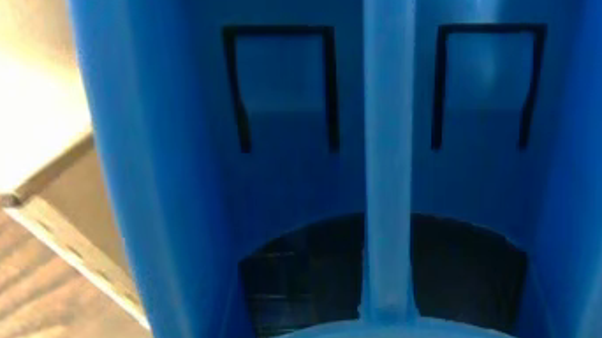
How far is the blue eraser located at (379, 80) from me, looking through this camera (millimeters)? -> It's roughly 50 mm from the lens.
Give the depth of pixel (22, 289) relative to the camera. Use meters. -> About 0.302 m.
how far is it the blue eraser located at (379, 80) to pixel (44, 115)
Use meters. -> I'd say 0.122 m.
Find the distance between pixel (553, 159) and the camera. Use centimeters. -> It's roughly 6.7 cm from the lens.
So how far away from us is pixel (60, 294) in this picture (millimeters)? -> 301 mm from the camera.
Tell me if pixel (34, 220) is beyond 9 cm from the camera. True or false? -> true
